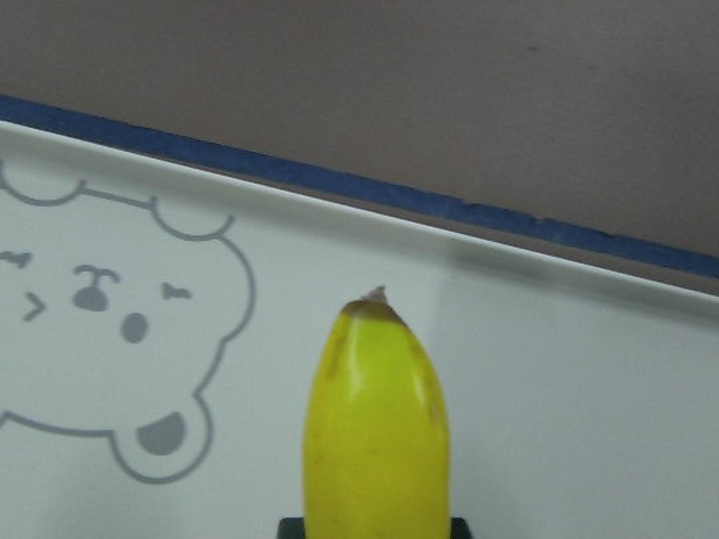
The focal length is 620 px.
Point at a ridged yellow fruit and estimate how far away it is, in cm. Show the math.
Location: (376, 435)
Edges: (308, 413), (446, 413)
Size in pixels = 446 - 308 = 138 px
Actual size ≈ 3.1 cm
Depth = focal length × actual size / size in pixels = 620 × 3.1 / 138 = 13.9 cm
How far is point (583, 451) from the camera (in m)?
0.25
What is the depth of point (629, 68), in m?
0.29
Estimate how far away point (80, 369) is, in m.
0.22
